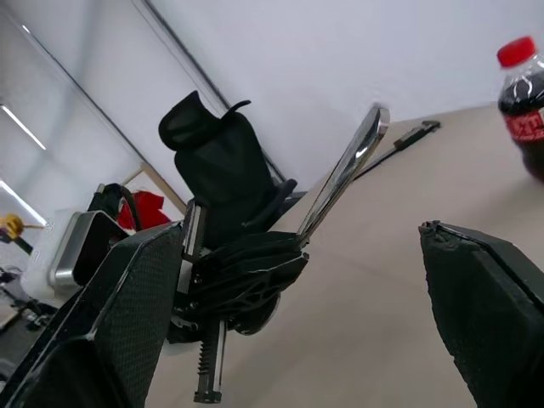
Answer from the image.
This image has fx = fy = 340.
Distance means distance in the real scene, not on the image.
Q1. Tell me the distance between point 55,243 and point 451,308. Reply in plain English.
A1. In the real scene, point 55,243 and point 451,308 are separated by 0.156 m, point to point.

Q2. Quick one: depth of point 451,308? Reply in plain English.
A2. Point 451,308 sits 0.080 m from the camera.

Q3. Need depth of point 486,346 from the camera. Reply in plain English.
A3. Relative to the camera, point 486,346 sits at a depth of 0.069 m.

